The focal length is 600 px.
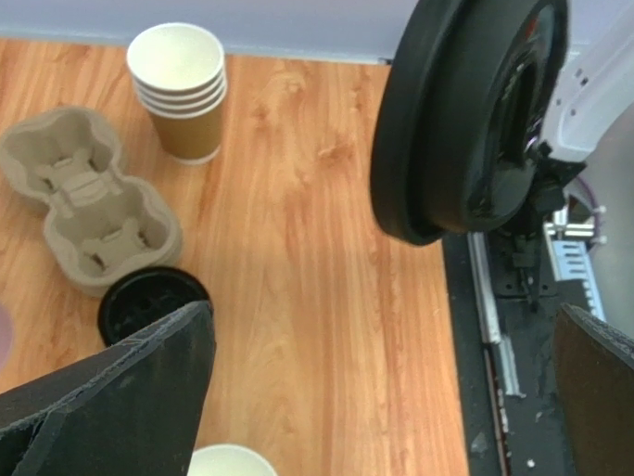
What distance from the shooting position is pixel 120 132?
711mm

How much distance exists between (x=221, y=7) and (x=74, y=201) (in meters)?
0.368

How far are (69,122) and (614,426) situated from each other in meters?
0.632

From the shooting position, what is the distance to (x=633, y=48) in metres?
0.452

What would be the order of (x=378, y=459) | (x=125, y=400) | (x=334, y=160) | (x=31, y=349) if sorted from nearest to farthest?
(x=125, y=400), (x=378, y=459), (x=31, y=349), (x=334, y=160)

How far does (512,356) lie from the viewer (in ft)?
1.900

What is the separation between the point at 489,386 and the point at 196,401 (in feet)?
1.612

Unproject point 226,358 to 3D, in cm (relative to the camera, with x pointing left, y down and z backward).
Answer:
(8.2, 11.2, -57.2)

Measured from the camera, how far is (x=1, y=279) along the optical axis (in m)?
0.606

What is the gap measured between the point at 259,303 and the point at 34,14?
20.66 inches

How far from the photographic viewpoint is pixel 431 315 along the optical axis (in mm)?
606

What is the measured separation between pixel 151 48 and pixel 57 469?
0.568m

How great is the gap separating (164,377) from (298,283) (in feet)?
1.642

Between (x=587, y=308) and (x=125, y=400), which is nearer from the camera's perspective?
(x=125, y=400)

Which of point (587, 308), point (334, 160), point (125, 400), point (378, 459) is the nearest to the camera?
point (125, 400)

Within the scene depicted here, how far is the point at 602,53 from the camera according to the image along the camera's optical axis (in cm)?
48.0

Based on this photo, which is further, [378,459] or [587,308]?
[587,308]

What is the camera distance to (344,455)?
20.80 inches

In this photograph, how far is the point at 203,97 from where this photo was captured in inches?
23.40

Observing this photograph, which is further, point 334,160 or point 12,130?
point 334,160

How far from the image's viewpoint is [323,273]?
62.6 centimetres

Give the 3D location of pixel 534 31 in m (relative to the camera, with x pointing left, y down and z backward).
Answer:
(-0.055, -0.052, -0.146)

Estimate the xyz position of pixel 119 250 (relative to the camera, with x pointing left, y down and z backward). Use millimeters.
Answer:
(187, 13, -602)
